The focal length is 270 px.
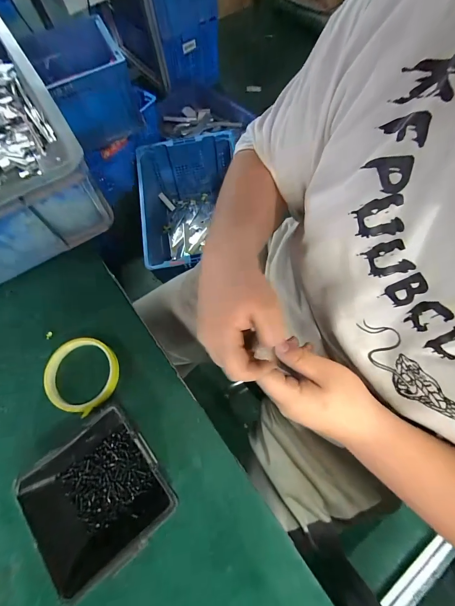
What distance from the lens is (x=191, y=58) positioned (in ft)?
5.016

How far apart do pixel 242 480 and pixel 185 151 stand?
4.040 feet

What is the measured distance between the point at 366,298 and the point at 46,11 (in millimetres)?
1969

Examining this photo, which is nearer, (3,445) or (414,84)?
(414,84)

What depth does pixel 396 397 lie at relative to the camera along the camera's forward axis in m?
0.265

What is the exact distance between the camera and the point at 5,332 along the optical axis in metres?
0.380

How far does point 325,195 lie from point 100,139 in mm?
1339

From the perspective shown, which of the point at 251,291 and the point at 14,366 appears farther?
the point at 14,366

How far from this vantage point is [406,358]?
243mm

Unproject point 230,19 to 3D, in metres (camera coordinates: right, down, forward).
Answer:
(0.017, -1.525, 1.471)

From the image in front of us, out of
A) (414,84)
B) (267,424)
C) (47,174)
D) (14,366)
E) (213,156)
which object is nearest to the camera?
(414,84)

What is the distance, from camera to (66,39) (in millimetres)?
1138

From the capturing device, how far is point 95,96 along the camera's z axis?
1053mm

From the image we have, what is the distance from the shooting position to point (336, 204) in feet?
0.813

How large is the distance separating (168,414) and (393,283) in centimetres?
28.9

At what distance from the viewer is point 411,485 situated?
0.810ft

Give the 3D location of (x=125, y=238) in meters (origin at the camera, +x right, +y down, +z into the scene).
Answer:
(-0.511, -0.323, 1.372)

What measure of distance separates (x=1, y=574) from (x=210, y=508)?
0.730 feet

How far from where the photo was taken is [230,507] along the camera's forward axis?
0.298 metres

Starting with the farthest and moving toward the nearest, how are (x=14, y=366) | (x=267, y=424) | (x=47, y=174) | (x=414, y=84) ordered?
(x=267, y=424) > (x=14, y=366) > (x=47, y=174) > (x=414, y=84)

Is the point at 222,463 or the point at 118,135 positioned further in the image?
the point at 118,135

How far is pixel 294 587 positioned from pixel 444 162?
387 millimetres

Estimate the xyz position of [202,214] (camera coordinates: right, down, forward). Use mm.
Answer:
(-123, -437, 1347)
